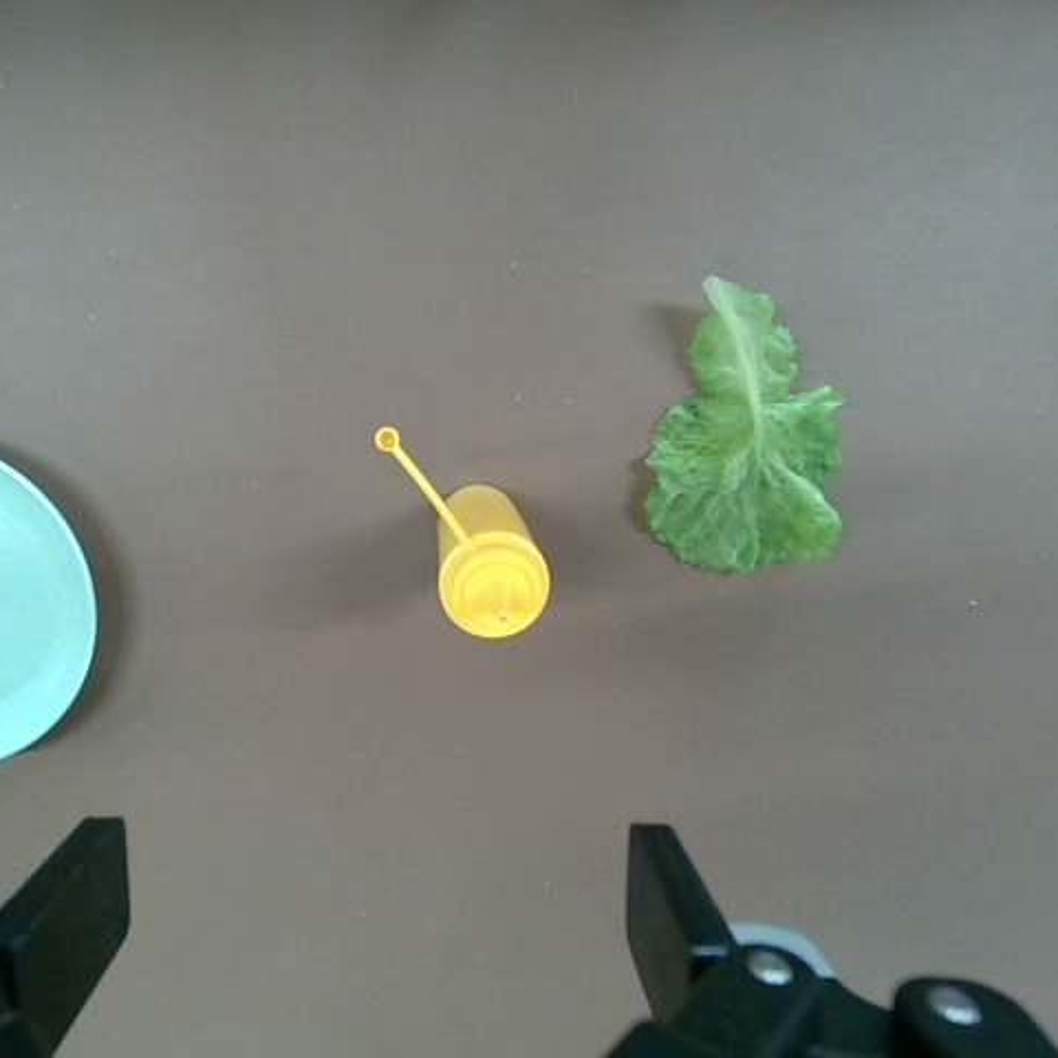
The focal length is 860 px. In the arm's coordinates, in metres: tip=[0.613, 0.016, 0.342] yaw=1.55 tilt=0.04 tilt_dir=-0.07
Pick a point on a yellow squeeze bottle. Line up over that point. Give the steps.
Yellow squeeze bottle: at (492, 571)
Where the gripper would land: (418, 541)
Offset right in the image ≈ 0.034 m
Offset up in the image ≈ 0.012 m, ignoring height (the point only appears below the landing spot because of the viewpoint)
Image right, in the arm's axes = (cos(yaw), sin(yaw)) = (cos(1.55), sin(1.55)) = (0.021, 1.000)
Image up, in the arm's axes = (-sin(yaw), cos(yaw)) = (-1.000, 0.021)
Move = offset right × image right + offset up × image up = 0.034 × (0.021, 1.000) + 0.012 × (-1.000, 0.021) = (-0.011, 0.034) m
New position = tip + move = (0.613, 0.016) + (-0.011, 0.034) = (0.602, 0.050) m
Length of the move = √((-0.011)² + 0.034²) = 0.036 m
Lined up before moving (within 0.02 m)? 0.036 ≥ 0.02, so no
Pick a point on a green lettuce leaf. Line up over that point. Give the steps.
Green lettuce leaf: at (741, 461)
Where the gripper would land: (418, 541)
Offset right in the image ≈ 0.181 m
Offset up in the image ≈ 0.046 m
Image right, in the arm's axes = (cos(yaw), sin(yaw)) = (cos(1.55), sin(1.55)) = (0.021, 1.000)
Image up, in the arm's axes = (-sin(yaw), cos(yaw)) = (-1.000, 0.021)
Move = offset right × image right + offset up × image up = 0.181 × (0.021, 1.000) + 0.046 × (-1.000, 0.021) = (-0.042, 0.182) m
New position = tip + move = (0.613, 0.016) + (-0.042, 0.182) = (0.571, 0.198) m
Length of the move = √((-0.042)² + 0.182²) = 0.187 m
Lined up before moving (within 0.02 m)? 0.187 ≥ 0.02, so no
